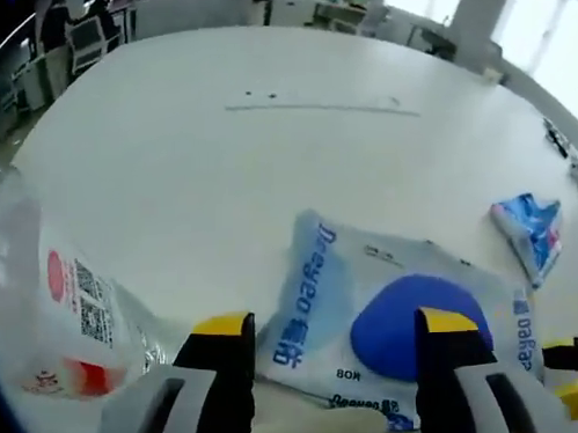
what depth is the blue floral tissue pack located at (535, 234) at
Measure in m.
approximately 0.160 m
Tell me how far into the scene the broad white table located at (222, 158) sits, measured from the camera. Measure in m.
approximately 0.220 m
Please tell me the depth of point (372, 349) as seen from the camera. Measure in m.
approximately 0.121 m
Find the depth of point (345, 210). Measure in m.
approximately 0.195 m
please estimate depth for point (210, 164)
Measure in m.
approximately 0.214 m
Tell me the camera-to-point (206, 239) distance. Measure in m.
approximately 0.169 m
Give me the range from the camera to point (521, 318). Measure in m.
approximately 0.119 m
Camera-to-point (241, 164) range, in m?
approximately 0.216 m
